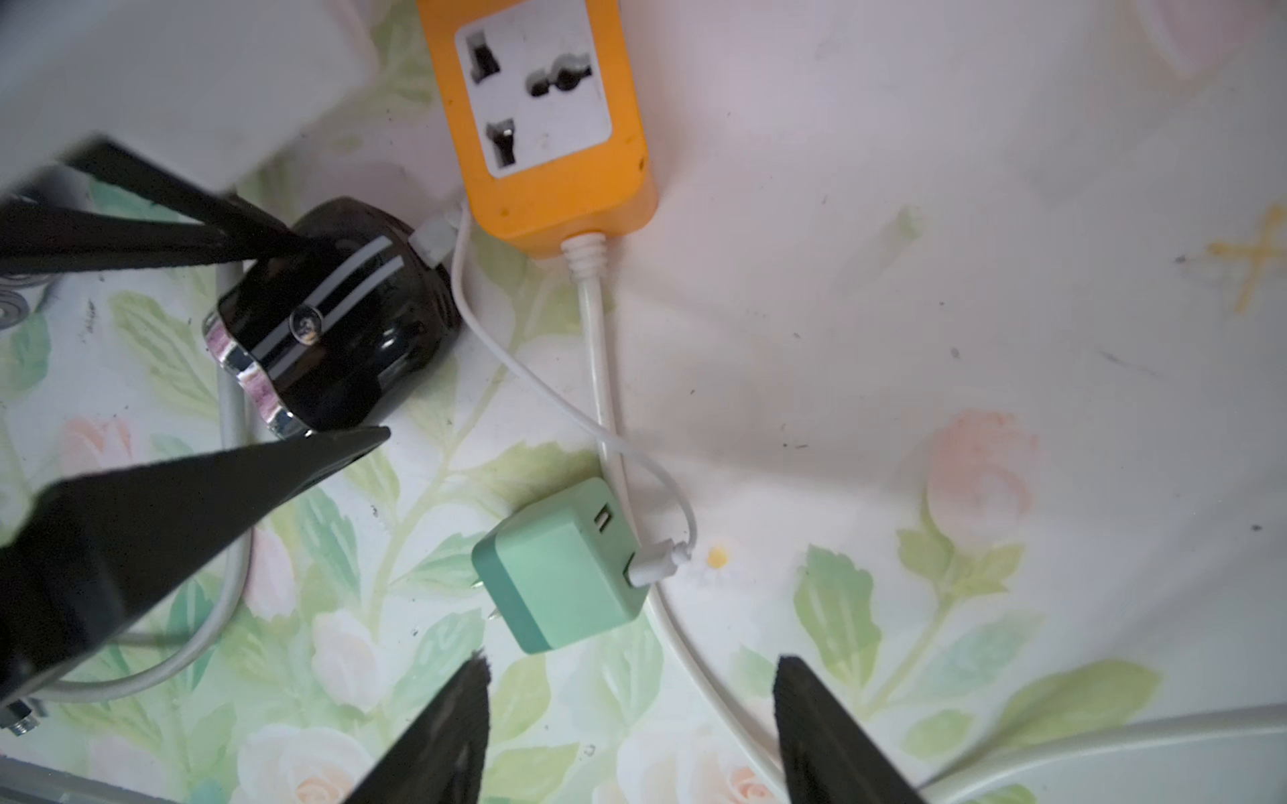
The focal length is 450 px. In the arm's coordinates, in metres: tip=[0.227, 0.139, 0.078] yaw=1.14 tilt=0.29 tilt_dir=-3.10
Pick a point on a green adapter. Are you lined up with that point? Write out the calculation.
Green adapter: at (558, 564)
Where the gripper would land: (654, 567)
Error right in the image ≈ -0.029 m
Error up in the image ≈ 0.001 m
Image right, in the arm's axes = (cos(yaw), sin(yaw)) = (cos(1.14), sin(1.14)) = (0.418, 0.909)
Image up, in the arm's axes = (-sin(yaw), cos(yaw)) = (-0.909, 0.418)
Move = error right × image right + error up × image up = -0.029 × (0.418, 0.909) + 0.001 × (-0.909, 0.418) = (-0.013, -0.026) m
Goal = tip + move = (0.227, 0.139) + (-0.013, -0.026) = (0.214, 0.113) m
Length of the move = √((-0.013)² + (-0.026)²) = 0.029 m
Lined up (within 0.02 m)? 0.029 ≥ 0.02, so no
